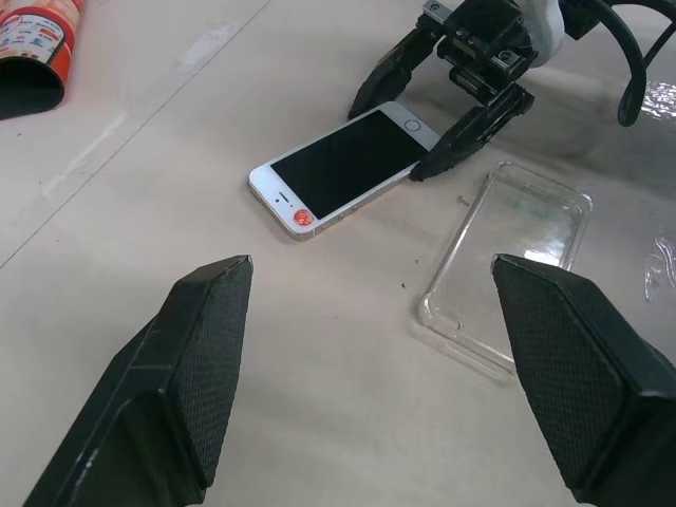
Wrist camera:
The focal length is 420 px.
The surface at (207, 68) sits 302mm from the camera.
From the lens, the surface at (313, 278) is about 218mm away.
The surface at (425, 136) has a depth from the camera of 265mm.
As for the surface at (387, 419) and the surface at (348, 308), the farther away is the surface at (348, 308).
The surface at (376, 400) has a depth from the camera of 185mm.
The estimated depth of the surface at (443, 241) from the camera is 231mm.
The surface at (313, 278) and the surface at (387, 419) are 78mm apart.
